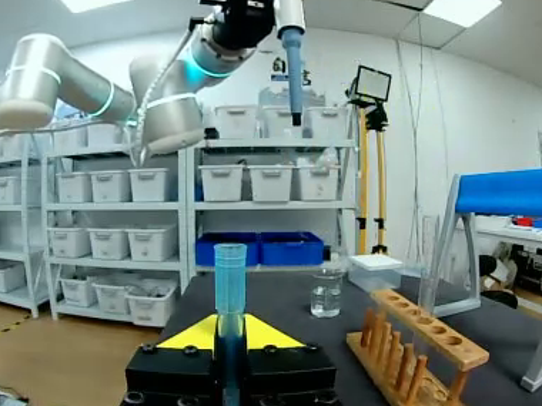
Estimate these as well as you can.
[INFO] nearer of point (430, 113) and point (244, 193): point (244, 193)
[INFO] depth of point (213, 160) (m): 2.41
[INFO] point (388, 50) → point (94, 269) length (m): 3.48
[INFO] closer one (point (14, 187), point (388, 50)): point (14, 187)
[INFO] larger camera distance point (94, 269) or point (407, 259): point (407, 259)
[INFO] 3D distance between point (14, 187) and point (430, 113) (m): 3.93
